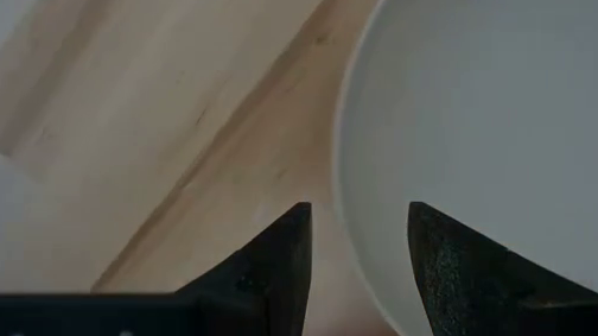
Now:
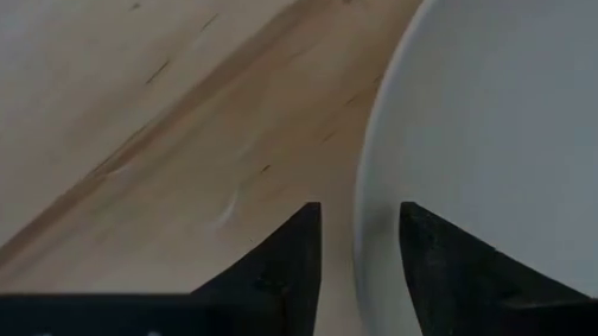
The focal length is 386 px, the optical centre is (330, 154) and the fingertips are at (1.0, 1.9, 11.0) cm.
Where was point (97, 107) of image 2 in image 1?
[166, 147]
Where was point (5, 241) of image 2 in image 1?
[122, 248]
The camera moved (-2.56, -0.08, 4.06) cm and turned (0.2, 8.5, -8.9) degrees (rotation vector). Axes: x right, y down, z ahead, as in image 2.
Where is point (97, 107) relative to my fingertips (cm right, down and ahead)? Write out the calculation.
Same point in image 1: (166, 147)
Lens distortion: small
With the camera's turn undone = (166, 147) rotated by (-0.2, -8.5, 8.9) degrees = (97, 116)
Parallax in y = 116 - 107 = 9 px, too small to triangulate
Estimated depth ≈ 11.3 cm
Right of the camera = (x - centre x) × depth / focal length = (97 - 330) × 11.3 / 386 = -6.8 cm
Down from the camera = (y - centre y) × depth / focal length = (107 - 154) × 11.3 / 386 = -1.4 cm
Offset = (right, down, depth) - fingertips = (-6.8, -1.4, 11.3) - (1.0, 1.9, 11.0) = (-7.8, -3.3, 0.3) cm
If I closed now, would that point be between the fingertips? no
